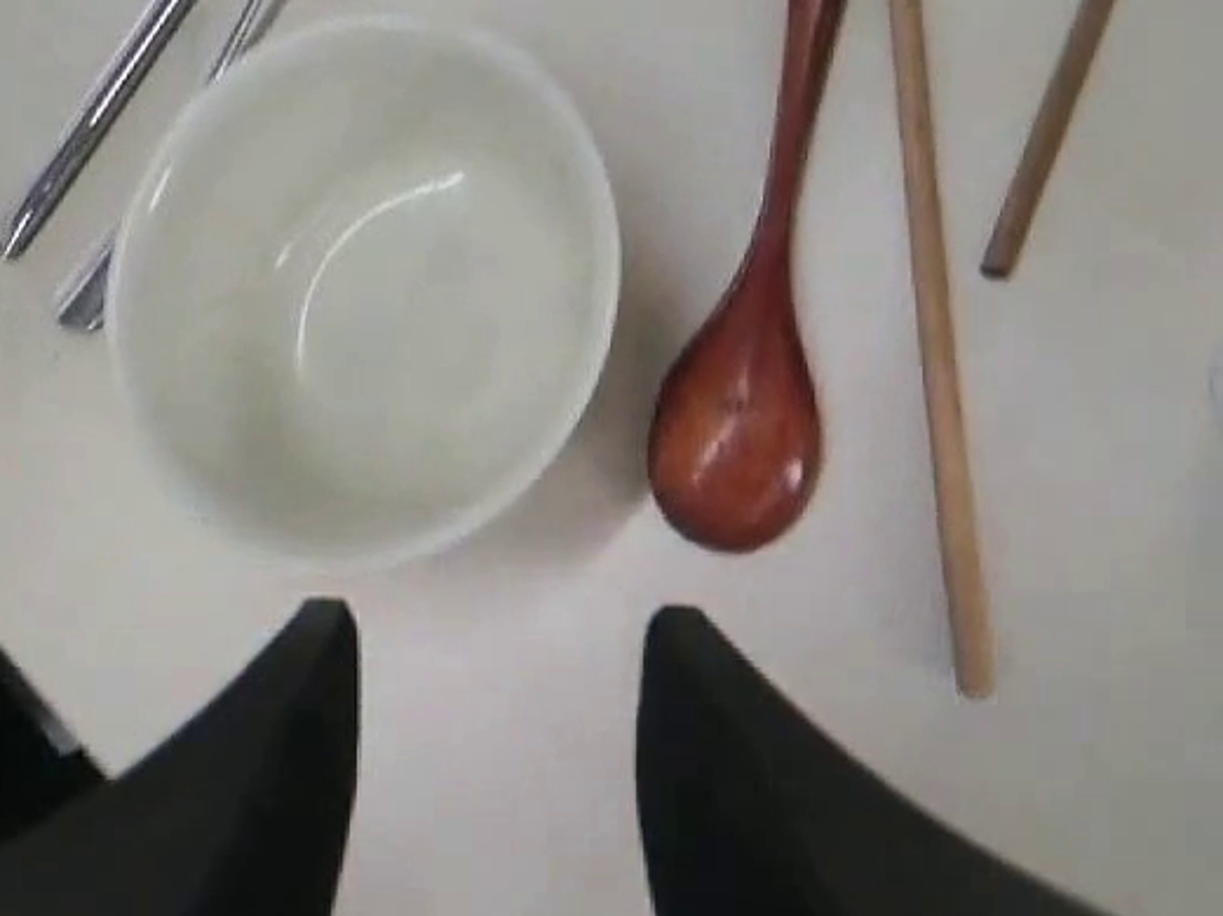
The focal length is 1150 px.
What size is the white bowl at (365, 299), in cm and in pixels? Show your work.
Physical size ≈ 12.5 cm
Edges: (309, 565), (417, 24)
Size in pixels = √((417 - 309)² + (565 - 24)²) = 552 px
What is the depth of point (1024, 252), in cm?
27.0
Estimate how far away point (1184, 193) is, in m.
0.259
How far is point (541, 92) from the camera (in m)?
0.251
